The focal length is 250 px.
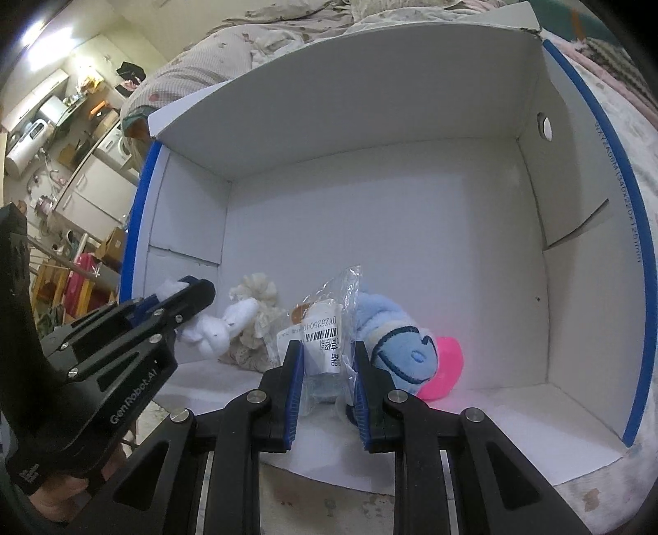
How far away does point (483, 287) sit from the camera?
165mm

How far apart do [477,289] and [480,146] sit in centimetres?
13.1

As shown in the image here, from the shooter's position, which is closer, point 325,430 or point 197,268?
point 325,430

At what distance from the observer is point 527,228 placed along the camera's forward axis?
0.499ft

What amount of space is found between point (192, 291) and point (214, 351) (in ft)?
0.133

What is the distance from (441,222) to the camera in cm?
18.4

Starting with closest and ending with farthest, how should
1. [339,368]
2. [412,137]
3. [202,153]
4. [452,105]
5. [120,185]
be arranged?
[339,368] < [452,105] < [412,137] < [202,153] < [120,185]

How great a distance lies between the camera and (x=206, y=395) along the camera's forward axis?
0.153 meters

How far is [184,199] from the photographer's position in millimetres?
224

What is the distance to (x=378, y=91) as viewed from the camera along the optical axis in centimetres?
14.6

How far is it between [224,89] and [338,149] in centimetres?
12.4

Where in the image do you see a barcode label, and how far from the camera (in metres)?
(324, 324), 0.115 metres

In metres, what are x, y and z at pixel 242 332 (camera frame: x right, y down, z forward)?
(-0.078, 0.043, 0.222)

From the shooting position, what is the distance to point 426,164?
193 millimetres

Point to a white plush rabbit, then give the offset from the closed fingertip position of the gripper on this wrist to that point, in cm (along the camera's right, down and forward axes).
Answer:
(217, 329), offset (-6.6, -1.0, 1.1)

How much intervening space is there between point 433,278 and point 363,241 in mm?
65

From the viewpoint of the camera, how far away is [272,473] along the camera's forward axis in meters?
0.181

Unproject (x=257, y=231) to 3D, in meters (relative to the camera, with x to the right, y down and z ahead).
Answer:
(-0.074, -0.057, 0.258)

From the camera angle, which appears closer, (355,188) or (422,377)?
(422,377)
